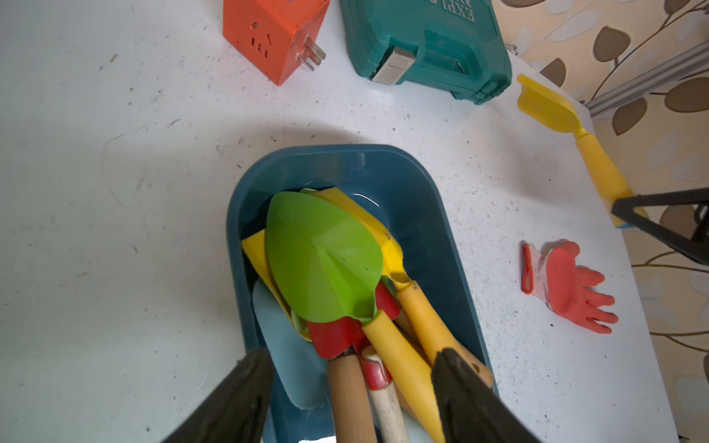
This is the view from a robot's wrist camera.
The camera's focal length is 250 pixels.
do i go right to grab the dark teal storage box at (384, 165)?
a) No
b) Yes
b)
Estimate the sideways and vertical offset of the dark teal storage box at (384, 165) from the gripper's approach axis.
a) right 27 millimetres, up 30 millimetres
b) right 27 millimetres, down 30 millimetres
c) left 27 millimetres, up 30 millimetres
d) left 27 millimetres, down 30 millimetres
a)
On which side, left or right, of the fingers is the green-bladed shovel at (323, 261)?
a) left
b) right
a)
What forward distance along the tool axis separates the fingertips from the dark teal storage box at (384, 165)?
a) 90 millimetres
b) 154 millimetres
b)
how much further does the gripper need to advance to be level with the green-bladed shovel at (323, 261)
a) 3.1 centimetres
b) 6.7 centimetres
b)
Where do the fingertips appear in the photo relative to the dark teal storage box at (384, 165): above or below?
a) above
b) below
b)
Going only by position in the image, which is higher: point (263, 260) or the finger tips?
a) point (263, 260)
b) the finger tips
a)
